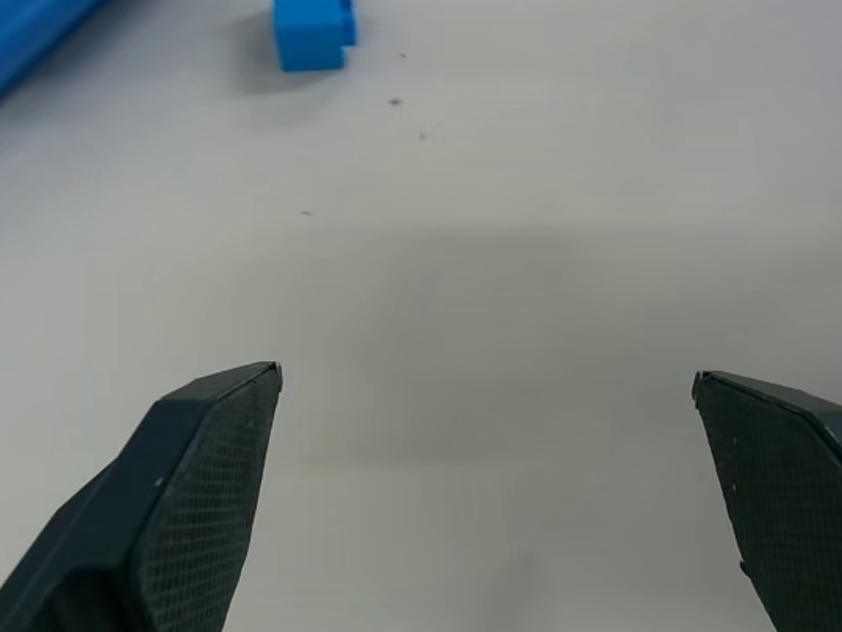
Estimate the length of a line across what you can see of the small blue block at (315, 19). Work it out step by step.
Actual size ≈ 2.6 cm
Endpoints: (274, 21), (354, 19)
Size in the image = √((354 - 274)² + (21 - 19)²) = 80 px
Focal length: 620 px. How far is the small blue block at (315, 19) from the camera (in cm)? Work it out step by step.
Depth = focal length · actual size / size in the image = 620 · 2.6 / 80 = 20.1 cm
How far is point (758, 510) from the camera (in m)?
0.082
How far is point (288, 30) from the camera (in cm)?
19.5
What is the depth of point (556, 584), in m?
0.129
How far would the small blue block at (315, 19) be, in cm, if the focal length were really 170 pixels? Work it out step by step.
Depth = focal length · actual size / size in the image = 170 · 2.6 / 80 = 5.5 cm
